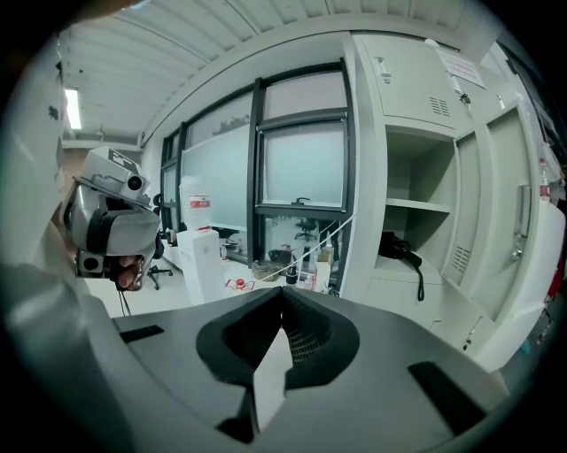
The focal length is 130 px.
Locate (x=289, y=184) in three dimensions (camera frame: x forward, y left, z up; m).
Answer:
(1.209, -0.045, 0.372)

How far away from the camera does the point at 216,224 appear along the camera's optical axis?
1689mm

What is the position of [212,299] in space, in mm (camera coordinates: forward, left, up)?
(1104, 700, -729)

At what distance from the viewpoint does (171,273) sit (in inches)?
64.01

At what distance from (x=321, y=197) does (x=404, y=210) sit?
2.104ft

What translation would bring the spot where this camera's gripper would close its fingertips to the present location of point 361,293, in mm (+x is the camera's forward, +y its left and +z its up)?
(255, -252, -166)

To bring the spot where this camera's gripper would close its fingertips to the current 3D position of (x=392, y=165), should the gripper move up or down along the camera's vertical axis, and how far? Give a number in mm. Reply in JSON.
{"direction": "up", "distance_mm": 380}

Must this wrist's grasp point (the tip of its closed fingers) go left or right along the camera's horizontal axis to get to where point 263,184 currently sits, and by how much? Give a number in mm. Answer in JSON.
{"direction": "left", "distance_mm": 204}

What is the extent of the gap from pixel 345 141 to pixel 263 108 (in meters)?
0.973

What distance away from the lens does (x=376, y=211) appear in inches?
12.68

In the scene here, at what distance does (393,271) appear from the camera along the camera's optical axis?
1.063 ft

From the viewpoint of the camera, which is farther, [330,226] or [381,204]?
[330,226]

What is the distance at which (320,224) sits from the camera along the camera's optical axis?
3.825 feet

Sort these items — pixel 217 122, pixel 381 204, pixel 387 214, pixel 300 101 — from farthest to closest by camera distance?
pixel 217 122
pixel 300 101
pixel 387 214
pixel 381 204

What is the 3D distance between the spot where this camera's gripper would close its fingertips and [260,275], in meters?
1.158

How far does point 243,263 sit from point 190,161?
1861 mm

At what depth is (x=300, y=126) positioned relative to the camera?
1060 millimetres

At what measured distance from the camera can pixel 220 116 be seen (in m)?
1.464

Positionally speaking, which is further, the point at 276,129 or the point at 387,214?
the point at 276,129

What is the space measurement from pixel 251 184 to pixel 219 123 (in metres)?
1.182

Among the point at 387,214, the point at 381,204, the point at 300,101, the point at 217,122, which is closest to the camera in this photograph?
the point at 381,204

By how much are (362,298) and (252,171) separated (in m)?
1.290

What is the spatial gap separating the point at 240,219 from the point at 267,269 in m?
0.657

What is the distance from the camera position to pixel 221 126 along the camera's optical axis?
1471 mm

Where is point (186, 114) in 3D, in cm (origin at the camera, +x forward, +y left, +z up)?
(154.6, 163.6, 184.1)

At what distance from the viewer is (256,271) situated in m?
1.179

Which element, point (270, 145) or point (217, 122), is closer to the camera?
point (270, 145)
